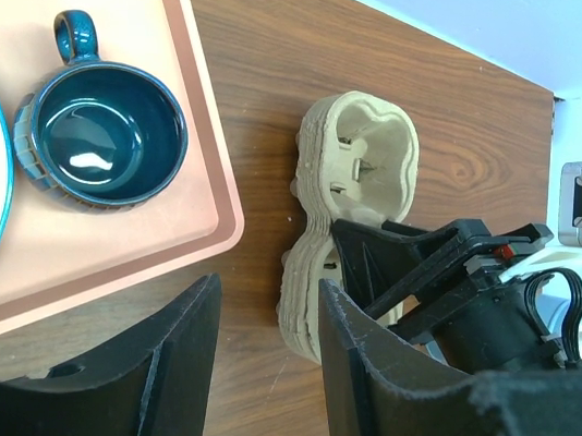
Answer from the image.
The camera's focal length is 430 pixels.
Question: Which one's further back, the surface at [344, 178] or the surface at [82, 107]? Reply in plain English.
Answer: The surface at [344, 178] is the farther one.

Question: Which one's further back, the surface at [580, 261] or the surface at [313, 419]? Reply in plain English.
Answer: The surface at [313, 419] is the farther one.

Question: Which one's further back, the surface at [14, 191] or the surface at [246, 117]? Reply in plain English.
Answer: The surface at [246, 117] is the farther one.

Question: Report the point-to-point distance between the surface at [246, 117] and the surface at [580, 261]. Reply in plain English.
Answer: 25.4 cm or so.

